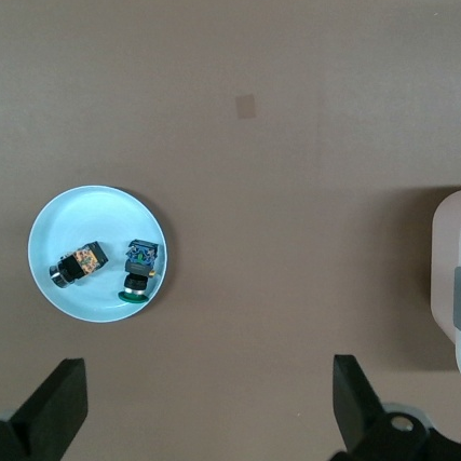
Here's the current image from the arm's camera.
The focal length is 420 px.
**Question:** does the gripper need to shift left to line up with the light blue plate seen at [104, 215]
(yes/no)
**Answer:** Yes.

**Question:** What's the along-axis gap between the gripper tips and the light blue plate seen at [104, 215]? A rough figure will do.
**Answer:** Roughly 40 centimetres ahead of the tips.

